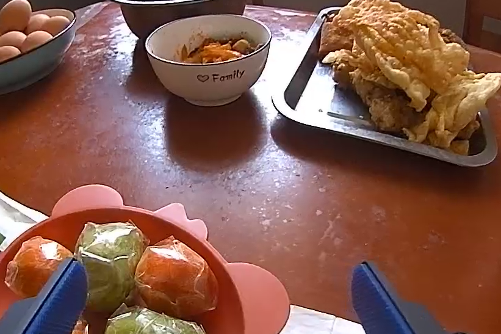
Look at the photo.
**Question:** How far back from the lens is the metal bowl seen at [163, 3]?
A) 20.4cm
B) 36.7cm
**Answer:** B) 36.7cm

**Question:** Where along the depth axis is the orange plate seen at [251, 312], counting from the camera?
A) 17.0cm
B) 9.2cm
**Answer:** A) 17.0cm

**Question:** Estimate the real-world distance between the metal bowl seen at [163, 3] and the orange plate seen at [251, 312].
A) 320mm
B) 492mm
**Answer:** A) 320mm

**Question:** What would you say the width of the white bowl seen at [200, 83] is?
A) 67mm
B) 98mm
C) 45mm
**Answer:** B) 98mm

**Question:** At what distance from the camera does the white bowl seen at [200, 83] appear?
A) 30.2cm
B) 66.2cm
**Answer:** A) 30.2cm

